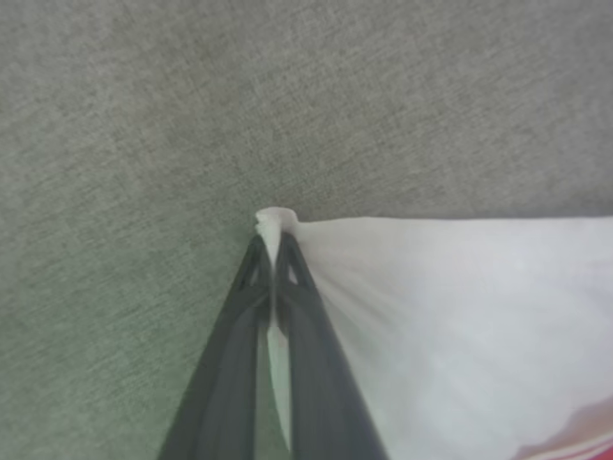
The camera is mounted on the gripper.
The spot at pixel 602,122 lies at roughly 0.09 m from the camera.
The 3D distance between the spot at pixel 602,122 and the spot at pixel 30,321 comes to 0.17 m.
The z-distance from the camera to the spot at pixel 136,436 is 0.09 m.
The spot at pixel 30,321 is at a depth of 0.08 m.
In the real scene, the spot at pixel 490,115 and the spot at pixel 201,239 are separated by 0.09 m, point to point.
